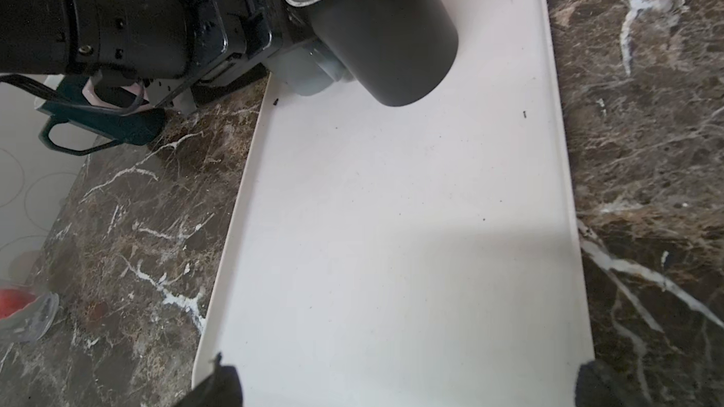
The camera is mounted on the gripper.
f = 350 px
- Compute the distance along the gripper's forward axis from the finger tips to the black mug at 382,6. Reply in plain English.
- The black mug at 382,6 is 160 mm ahead.
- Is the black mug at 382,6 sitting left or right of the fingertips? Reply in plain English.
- Left, no doubt.
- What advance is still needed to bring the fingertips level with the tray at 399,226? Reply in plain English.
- About 129 mm, forward only.
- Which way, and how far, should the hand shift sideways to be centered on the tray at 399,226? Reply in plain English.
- It comes to 6 mm left.
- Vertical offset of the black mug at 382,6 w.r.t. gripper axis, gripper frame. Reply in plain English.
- Should be 84 mm up.
